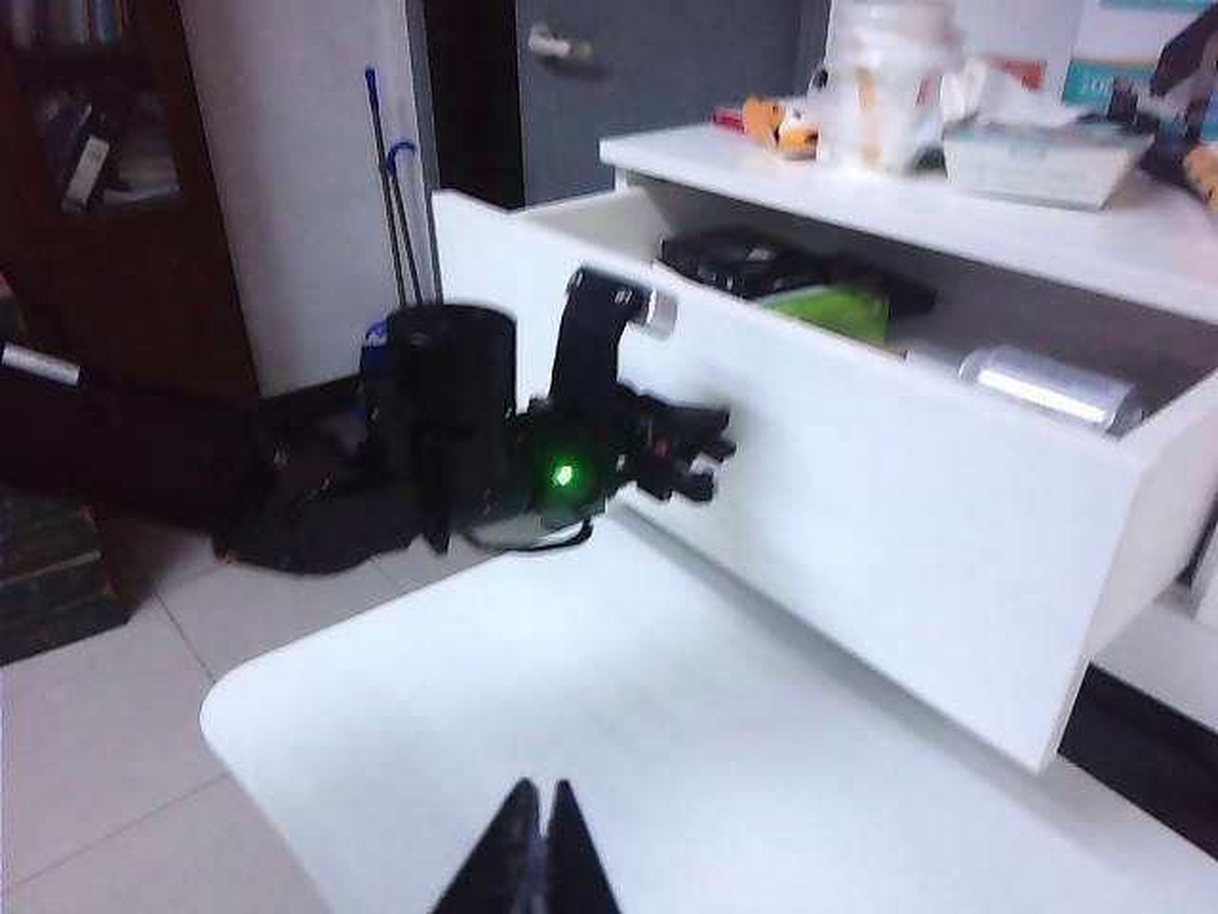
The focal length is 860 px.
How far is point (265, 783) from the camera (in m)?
0.59
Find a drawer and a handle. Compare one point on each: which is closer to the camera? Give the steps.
Drawer: at (965, 537), depth ~ 46.2 cm
Handle: at (547, 46), depth ~ 160.5 cm
Compare the depths: 46.2 < 160.5
Closer: drawer
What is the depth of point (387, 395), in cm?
40.4
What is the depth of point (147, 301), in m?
2.06
